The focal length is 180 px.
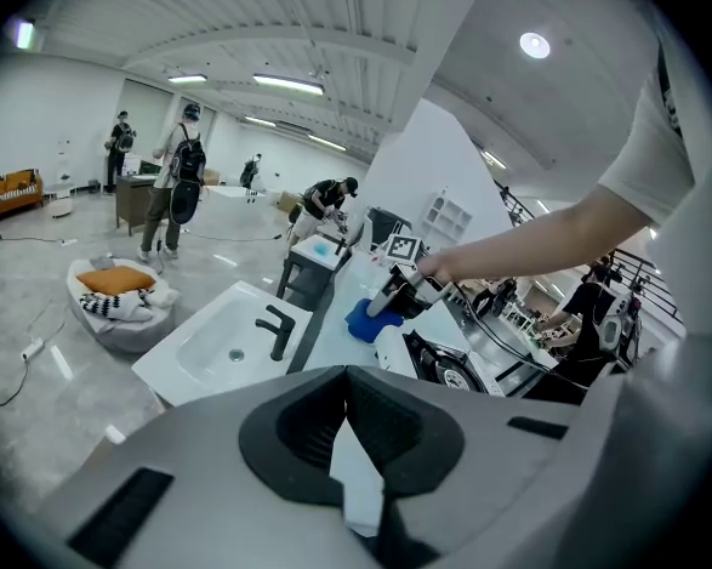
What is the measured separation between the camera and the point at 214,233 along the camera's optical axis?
8.234 feet

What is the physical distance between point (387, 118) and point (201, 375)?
4016 mm

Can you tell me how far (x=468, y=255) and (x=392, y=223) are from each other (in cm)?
241.8

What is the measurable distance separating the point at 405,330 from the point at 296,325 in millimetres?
451

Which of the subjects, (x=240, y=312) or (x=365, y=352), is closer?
(x=365, y=352)

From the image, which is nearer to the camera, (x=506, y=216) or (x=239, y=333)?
(x=239, y=333)

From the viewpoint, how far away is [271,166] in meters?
4.677

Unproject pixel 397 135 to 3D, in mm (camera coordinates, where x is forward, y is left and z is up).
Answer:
(2418, -701, 2389)

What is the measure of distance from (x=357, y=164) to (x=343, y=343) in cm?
561.4

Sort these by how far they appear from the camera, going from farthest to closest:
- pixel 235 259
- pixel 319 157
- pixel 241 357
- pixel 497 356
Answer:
pixel 319 157 > pixel 497 356 > pixel 235 259 > pixel 241 357

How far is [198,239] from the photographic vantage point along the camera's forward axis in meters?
2.161

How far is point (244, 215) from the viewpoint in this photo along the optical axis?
3343 mm

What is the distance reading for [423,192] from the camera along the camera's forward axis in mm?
3421

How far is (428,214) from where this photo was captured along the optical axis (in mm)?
3509

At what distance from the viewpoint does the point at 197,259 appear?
183.9 cm

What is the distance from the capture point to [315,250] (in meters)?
1.647

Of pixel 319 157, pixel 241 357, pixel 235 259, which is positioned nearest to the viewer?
pixel 241 357

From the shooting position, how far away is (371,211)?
2.640 meters

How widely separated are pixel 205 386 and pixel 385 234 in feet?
8.596

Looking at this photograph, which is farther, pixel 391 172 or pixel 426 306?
pixel 391 172

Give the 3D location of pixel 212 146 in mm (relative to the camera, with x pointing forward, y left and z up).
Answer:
(4154, 4750, 4667)

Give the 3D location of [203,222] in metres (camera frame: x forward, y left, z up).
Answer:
(2.616, 2.793, 1.130)

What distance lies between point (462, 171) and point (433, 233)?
4.918 ft
